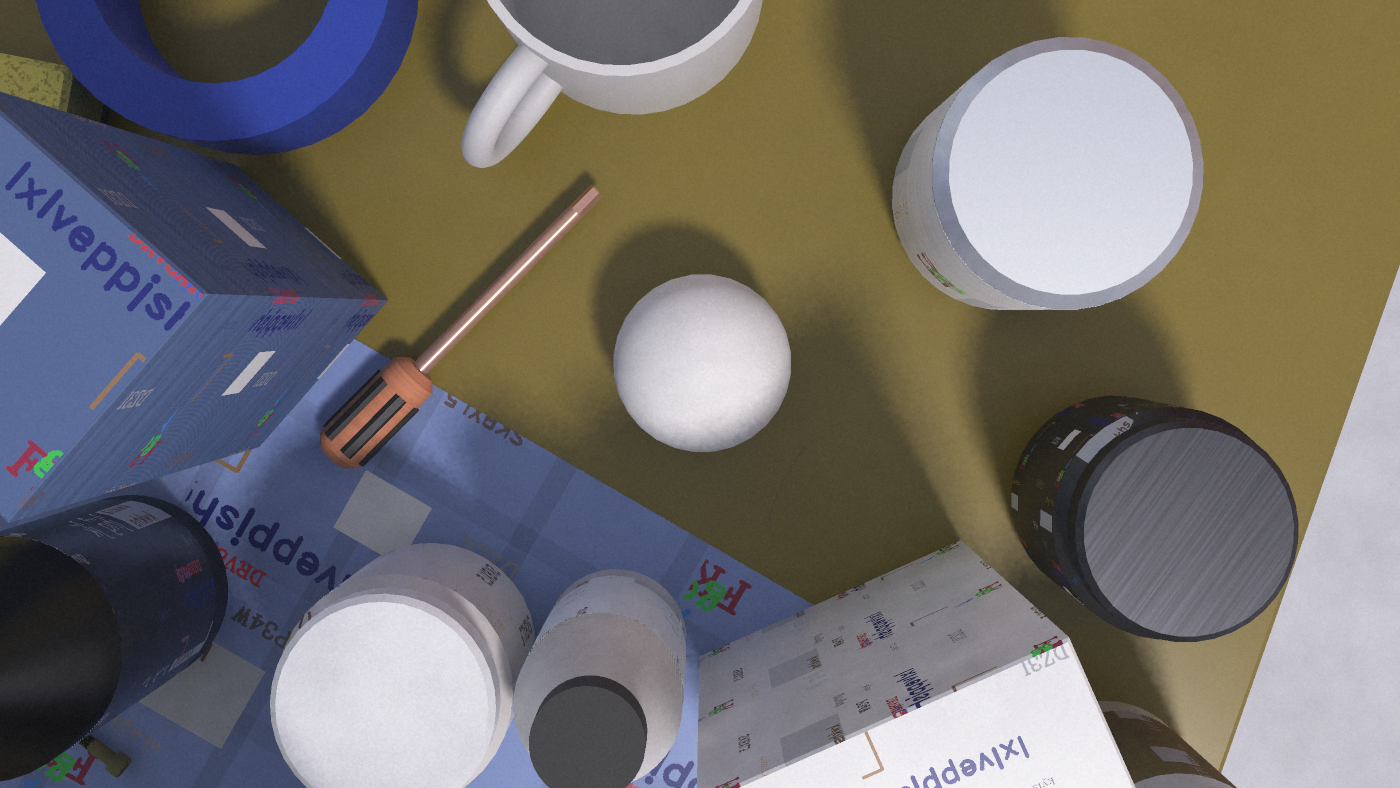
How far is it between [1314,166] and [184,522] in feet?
1.291

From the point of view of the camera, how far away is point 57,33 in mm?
527

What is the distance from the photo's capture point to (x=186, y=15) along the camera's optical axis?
0.574 m

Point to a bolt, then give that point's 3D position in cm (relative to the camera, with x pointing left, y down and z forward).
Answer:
(106, 755), at (19.9, 12.1, 57.9)

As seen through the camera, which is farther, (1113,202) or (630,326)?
(630,326)

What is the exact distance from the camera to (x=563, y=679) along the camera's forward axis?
1.510ft

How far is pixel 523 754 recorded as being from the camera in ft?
1.919

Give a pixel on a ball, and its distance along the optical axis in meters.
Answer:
[702,363], 0.522 meters

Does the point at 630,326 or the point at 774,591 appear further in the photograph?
the point at 774,591

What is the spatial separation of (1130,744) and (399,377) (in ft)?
0.845

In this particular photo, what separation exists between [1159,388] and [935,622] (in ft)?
0.484

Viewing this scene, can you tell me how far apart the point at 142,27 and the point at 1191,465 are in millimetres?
362

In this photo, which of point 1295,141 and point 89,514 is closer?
point 89,514

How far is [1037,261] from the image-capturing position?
1.532 ft

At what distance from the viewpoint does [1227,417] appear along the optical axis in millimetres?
579

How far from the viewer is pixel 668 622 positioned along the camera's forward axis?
20.96 inches

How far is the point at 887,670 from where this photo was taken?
45.2 centimetres

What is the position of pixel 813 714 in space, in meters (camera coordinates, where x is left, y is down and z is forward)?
(-0.029, 0.082, 0.441)

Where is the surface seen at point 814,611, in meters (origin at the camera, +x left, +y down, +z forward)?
(-0.038, 0.072, 0.571)
